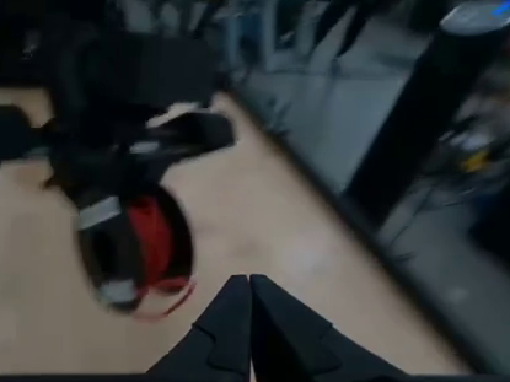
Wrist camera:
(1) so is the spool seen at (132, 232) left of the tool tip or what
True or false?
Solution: true
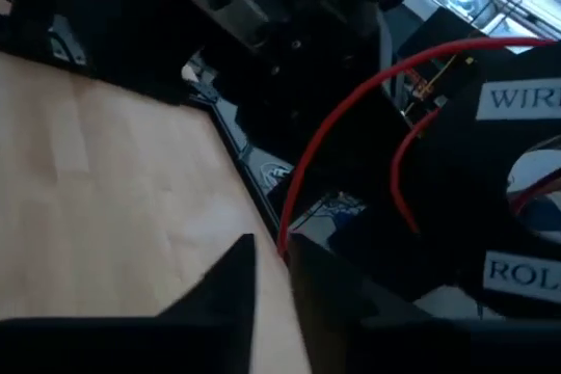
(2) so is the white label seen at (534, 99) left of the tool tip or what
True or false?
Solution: false
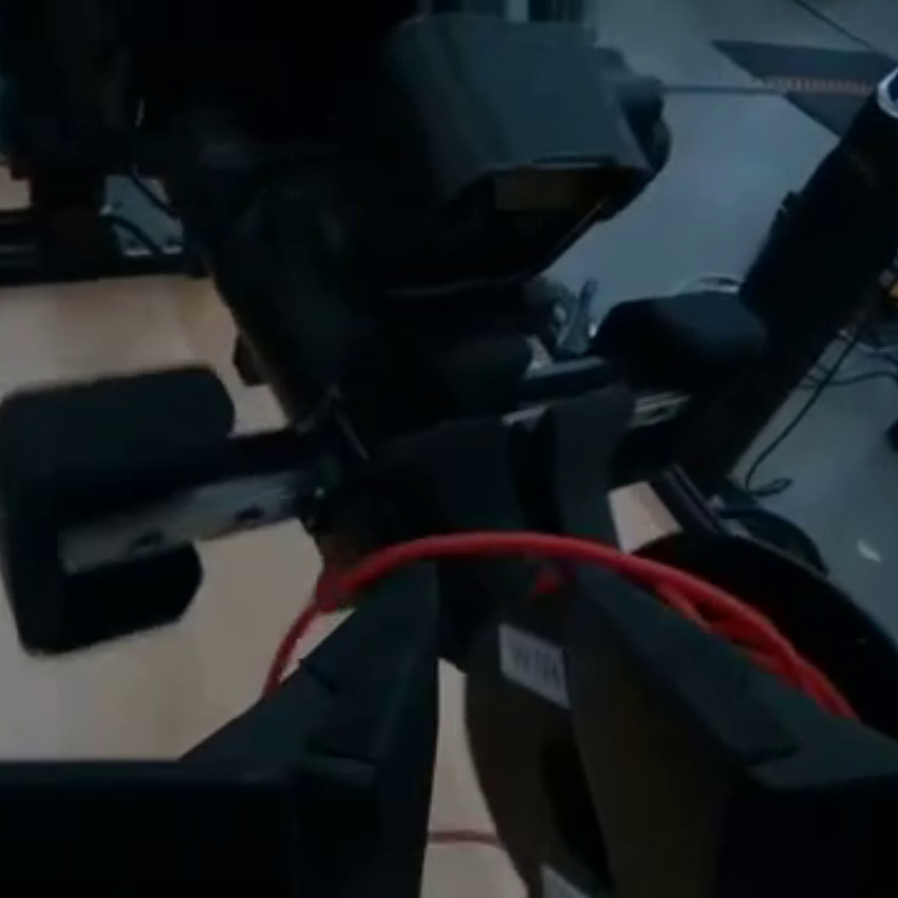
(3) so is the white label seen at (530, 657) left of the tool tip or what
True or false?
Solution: false
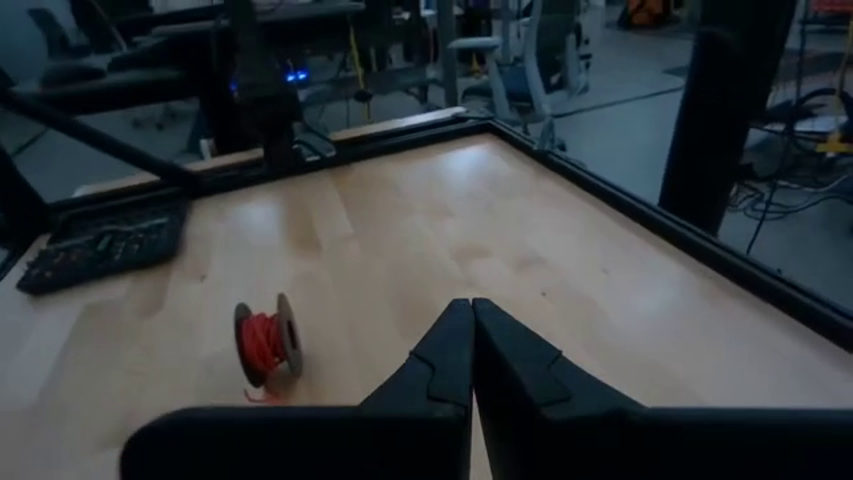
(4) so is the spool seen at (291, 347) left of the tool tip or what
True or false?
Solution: true
